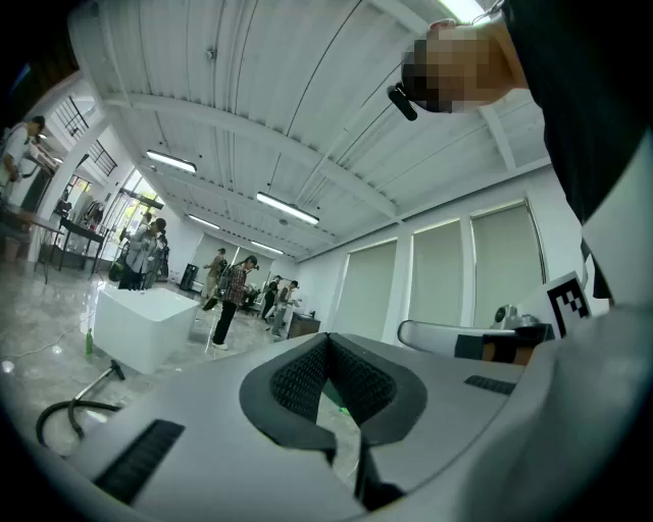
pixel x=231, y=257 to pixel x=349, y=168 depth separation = 3.18 metres
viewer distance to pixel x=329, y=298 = 3.80 metres
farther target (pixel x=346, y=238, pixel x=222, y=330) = pixel x=346, y=238
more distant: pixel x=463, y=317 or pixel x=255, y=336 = pixel x=255, y=336
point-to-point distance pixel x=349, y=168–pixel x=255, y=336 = 3.89 metres
